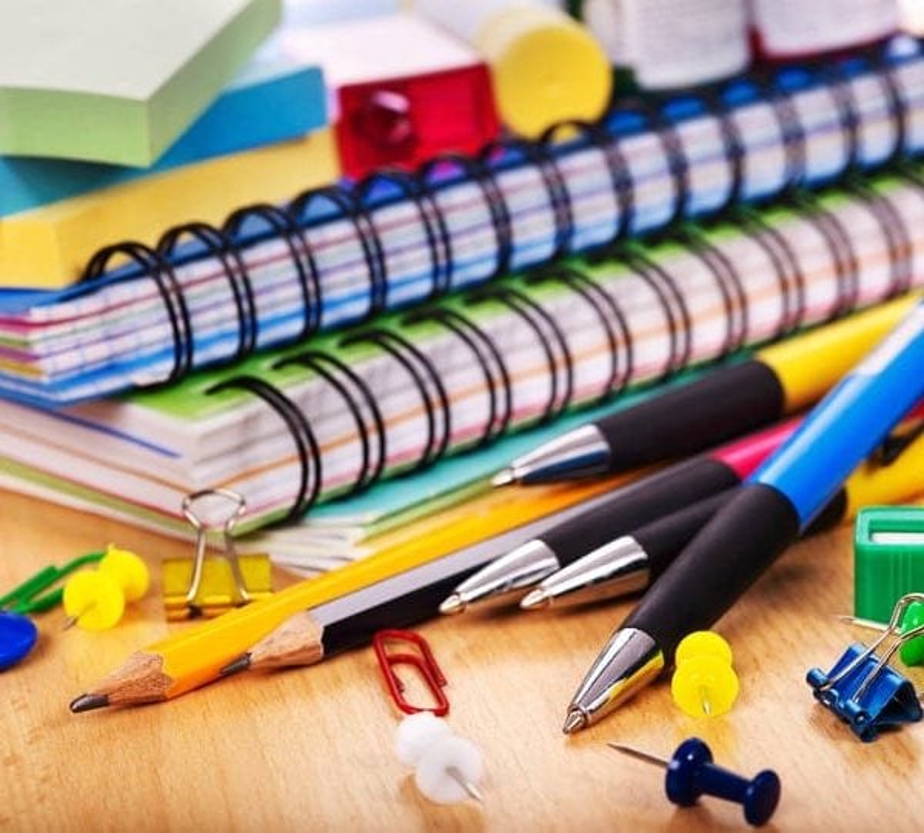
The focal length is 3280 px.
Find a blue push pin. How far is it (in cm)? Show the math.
Location: (712, 781)
Edge pixels: (609, 744), (778, 802)
Apparent size = sqrt((778 - 609)**2 + (802 - 744)**2) = 179 px
Physical size ~ 2.4 cm
Depth = focal length * physical size / apparent size = 3280 * 2.4 / 179 = 44.0 cm
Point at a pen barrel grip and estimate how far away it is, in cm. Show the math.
Location: (638, 507)
Edge pixels: (549, 547), (726, 465)
Apparent size = sqrt((726 - 549)**2 + (547 - 465)**2) = 195 px
Physical size ~ 3.0 cm
Depth = focal length * physical size / apparent size = 3280 * 3.0 / 195 = 50.5 cm
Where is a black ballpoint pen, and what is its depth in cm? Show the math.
Location: (710, 404)
Edge pixels: (495, 484), (910, 302)
Apparent size = sqrt((910 - 495)**2 + (484 - 302)**2) = 453 px
Physical size ~ 7.3 cm
Depth = focal length * physical size / apparent size = 3280 * 7.3 / 453 = 52.9 cm
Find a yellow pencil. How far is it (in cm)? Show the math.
Location: (265, 615)
Edge pixels: (71, 707), (626, 481)
Apparent size = sqrt((626 - 71)**2 + (707 - 481)**2) = 599 px
Physical size ~ 8.7 cm
Depth = focal length * physical size / apparent size = 3280 * 8.7 / 599 = 47.6 cm
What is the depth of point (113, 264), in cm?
53.3
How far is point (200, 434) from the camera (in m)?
0.505
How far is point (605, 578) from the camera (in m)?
0.482
